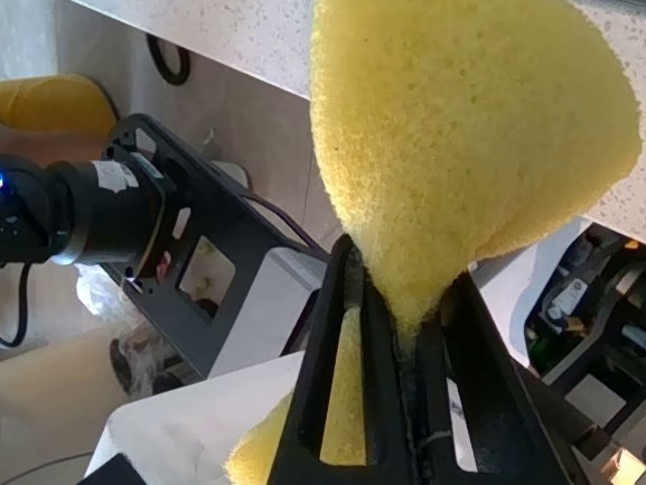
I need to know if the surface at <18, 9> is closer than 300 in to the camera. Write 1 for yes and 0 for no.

1

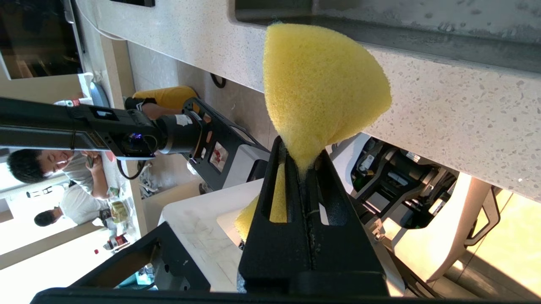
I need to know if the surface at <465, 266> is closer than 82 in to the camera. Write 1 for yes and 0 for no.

1

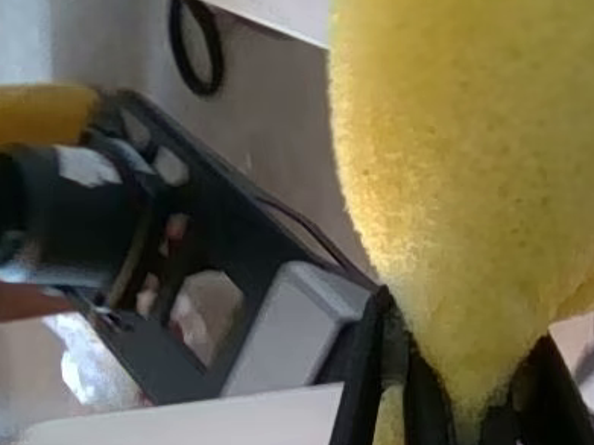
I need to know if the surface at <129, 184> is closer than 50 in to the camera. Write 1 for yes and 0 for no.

1

